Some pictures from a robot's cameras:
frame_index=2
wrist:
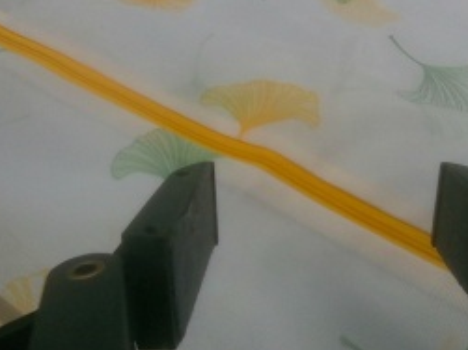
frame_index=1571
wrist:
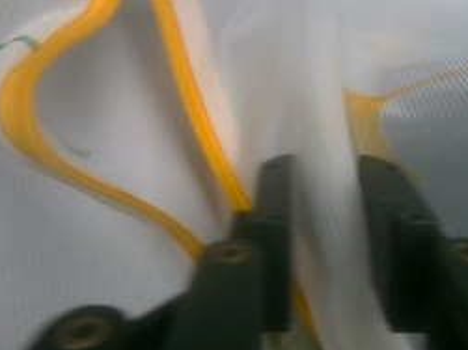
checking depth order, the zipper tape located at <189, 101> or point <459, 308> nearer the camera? The nearer one is point <459, 308>.
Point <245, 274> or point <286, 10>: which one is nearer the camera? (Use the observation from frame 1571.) Point <245, 274>, it seems.
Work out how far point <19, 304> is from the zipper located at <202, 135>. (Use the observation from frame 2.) Looks like 9.4 centimetres.
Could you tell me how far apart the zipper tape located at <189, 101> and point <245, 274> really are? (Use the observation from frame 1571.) They're about 7.4 centimetres apart.
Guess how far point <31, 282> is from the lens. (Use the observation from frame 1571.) About 11.4 centimetres.
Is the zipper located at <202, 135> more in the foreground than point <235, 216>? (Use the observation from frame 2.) no
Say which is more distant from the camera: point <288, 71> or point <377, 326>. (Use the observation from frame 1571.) Point <288, 71>, it's more distant.
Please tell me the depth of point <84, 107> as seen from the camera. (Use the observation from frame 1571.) It's about 13.2 centimetres away.
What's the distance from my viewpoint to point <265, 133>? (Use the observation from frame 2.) Point <265, 133> sits about 17.7 centimetres away.
